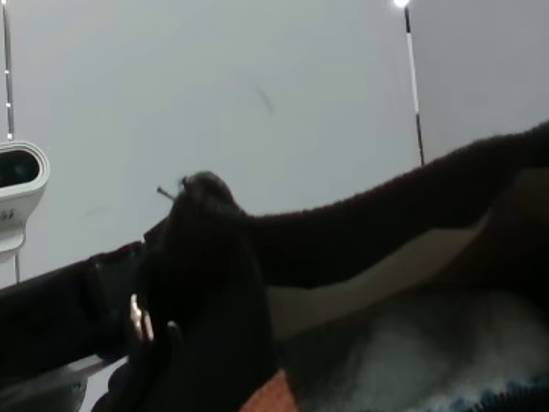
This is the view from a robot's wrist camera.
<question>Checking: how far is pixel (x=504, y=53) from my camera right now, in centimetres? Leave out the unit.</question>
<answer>80</answer>
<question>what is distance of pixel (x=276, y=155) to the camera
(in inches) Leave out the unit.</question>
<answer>34</answer>
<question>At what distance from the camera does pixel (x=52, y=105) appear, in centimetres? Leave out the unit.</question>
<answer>78</answer>
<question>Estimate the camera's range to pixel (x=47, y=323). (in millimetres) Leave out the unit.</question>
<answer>234</answer>
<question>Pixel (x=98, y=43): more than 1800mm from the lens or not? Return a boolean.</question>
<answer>False</answer>
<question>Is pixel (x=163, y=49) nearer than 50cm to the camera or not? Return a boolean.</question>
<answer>False</answer>
